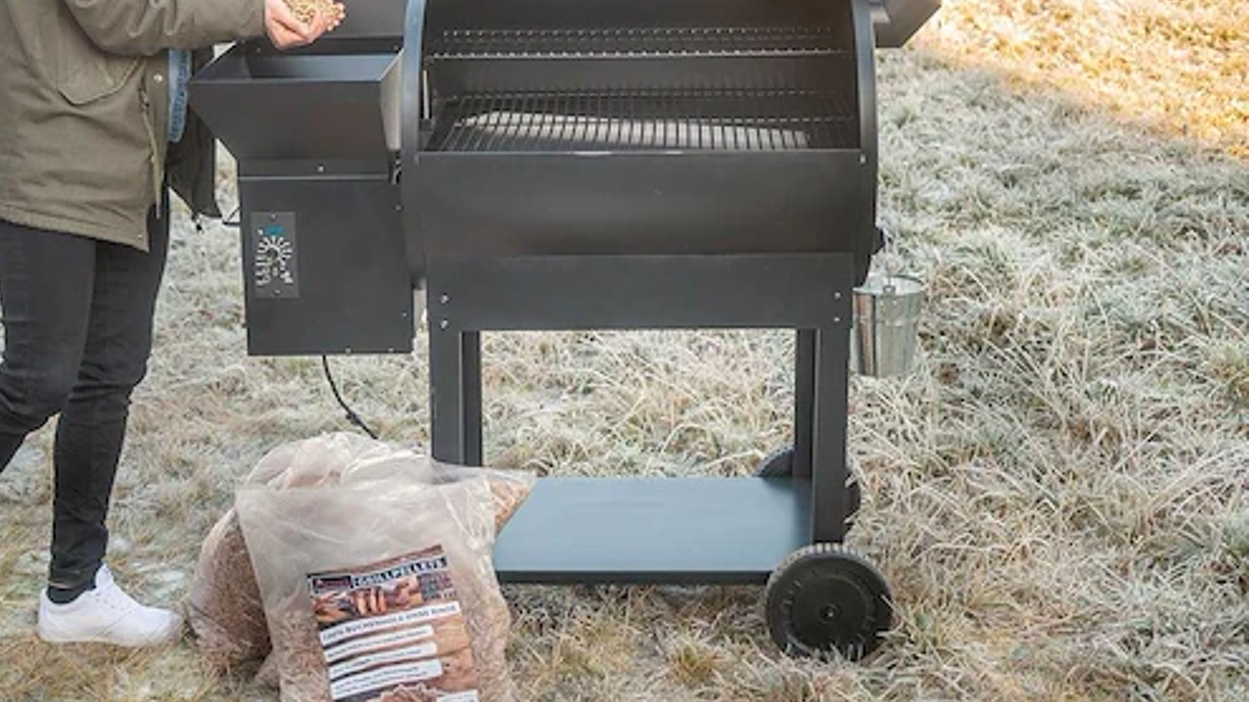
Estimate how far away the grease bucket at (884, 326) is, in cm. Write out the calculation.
Edges: (888, 274), (888, 379)
Real size ≈ 17.1 cm
Apparent size = 379 - 274 = 105 px
Focal length ≈ 1740 px
Depth = focal length · real size / apparent size = 1740 · 17.1 / 105 = 283.4 cm
